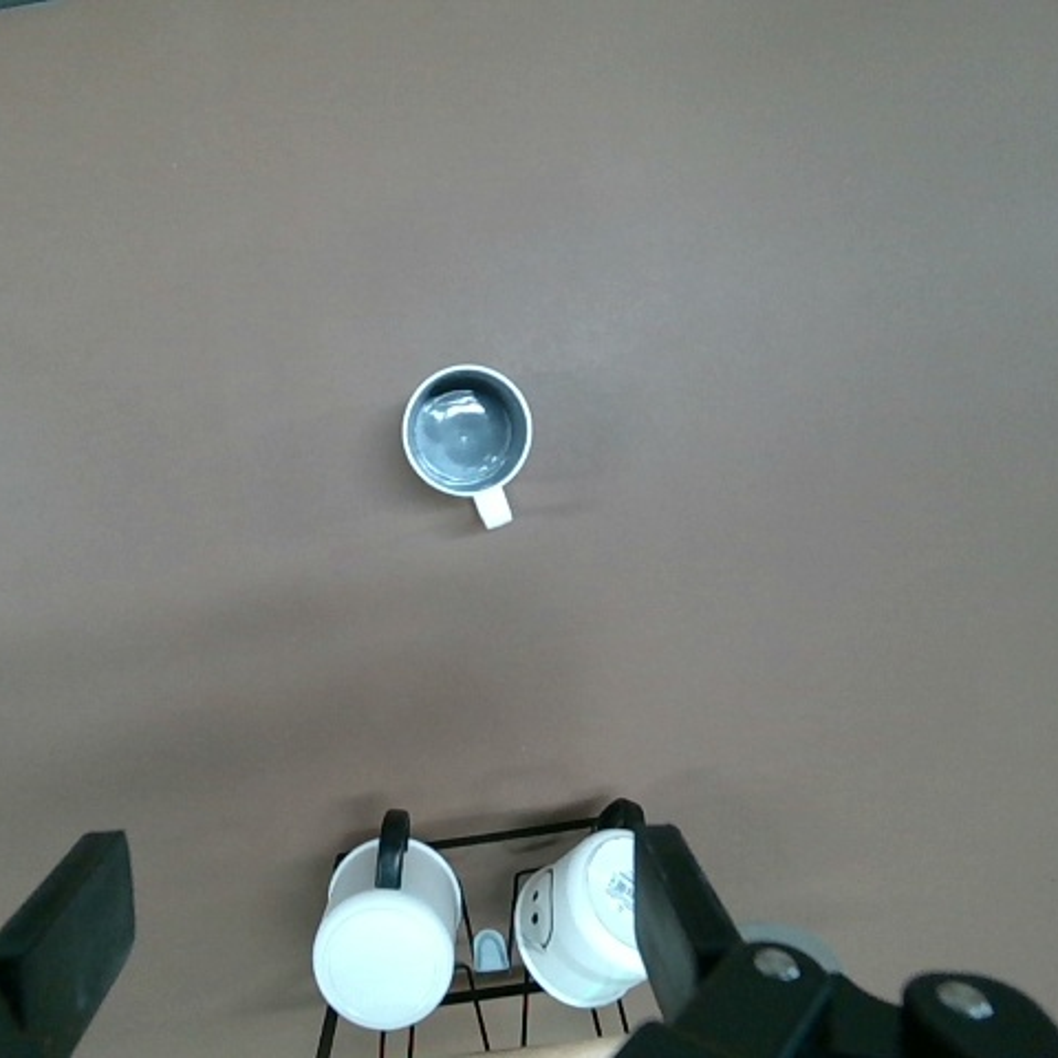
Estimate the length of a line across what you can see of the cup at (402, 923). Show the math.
Real span ≈ 8.1 cm
Opposite edges: (326, 904), (454, 937)
Span in pixels = sqrt((454 - 326)^2 + (937 - 904)^2) = 132 px
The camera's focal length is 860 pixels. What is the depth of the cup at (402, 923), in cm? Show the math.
Distance = focal length * real span / span in pixels = 860 * 8.1 / 132 = 52.8 cm
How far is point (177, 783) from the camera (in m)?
0.664
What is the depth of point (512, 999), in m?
0.665
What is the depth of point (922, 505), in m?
0.632
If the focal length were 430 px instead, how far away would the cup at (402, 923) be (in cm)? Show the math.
Distance = focal length * real span / span in pixels = 430 * 8.1 / 132 = 26.4 cm
